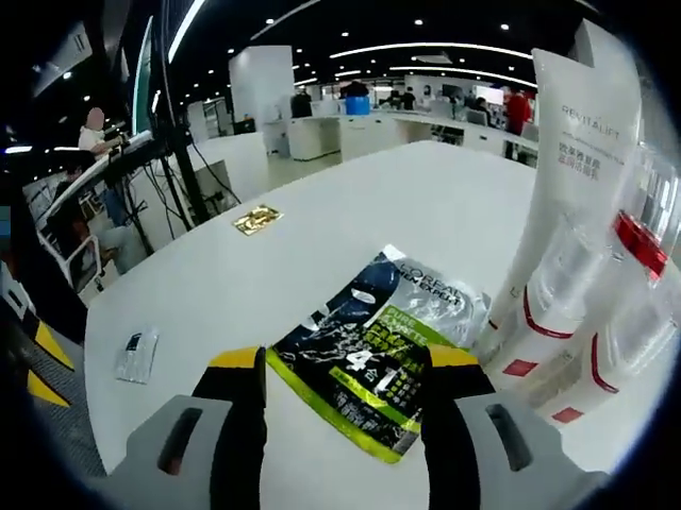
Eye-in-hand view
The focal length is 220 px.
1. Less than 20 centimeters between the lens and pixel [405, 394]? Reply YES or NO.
YES
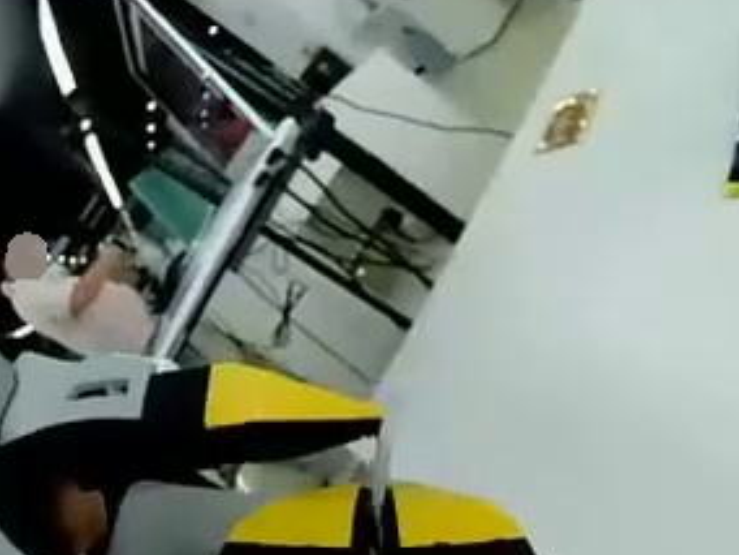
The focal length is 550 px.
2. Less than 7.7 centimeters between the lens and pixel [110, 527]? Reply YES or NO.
NO
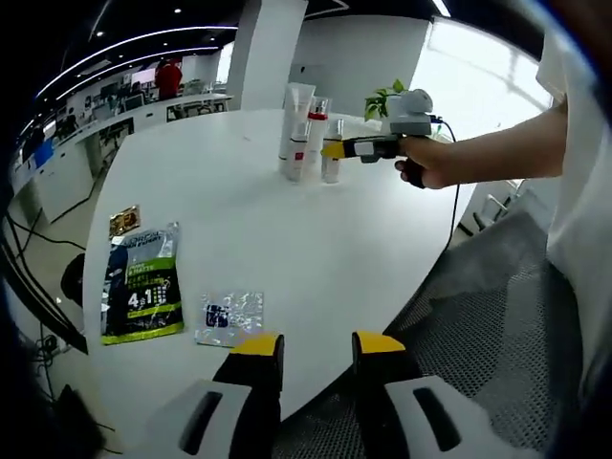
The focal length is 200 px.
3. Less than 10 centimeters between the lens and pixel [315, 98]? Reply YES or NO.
NO
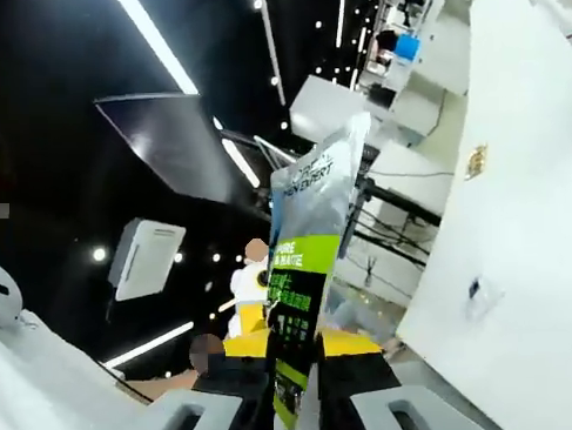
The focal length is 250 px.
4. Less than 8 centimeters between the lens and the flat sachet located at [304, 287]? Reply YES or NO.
NO
